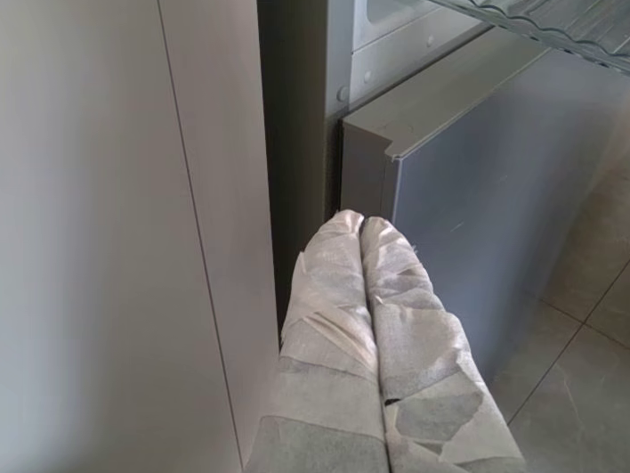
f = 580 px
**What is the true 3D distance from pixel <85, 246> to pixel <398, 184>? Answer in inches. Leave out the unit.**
7.8

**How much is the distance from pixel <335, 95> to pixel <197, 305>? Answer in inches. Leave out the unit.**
7.0

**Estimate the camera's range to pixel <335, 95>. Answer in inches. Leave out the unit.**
15.4

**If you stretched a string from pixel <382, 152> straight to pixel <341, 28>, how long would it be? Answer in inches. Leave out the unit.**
3.2

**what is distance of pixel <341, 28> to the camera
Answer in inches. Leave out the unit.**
14.4

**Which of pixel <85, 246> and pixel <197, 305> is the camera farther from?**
pixel <197, 305>

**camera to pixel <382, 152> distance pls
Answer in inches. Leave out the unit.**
15.4

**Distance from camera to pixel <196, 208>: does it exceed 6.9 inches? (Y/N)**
Y

